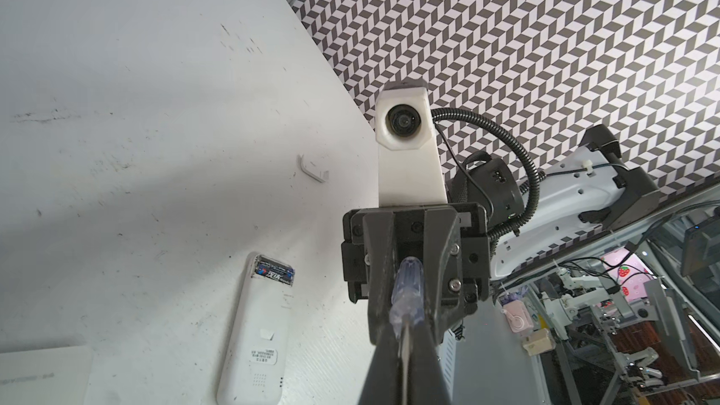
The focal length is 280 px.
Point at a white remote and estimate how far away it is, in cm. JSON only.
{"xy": [259, 342], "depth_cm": 27.2}
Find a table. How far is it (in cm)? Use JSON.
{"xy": [87, 74], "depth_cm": 27.8}
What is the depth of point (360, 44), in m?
0.770
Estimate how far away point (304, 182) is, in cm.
45.3
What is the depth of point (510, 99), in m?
0.718
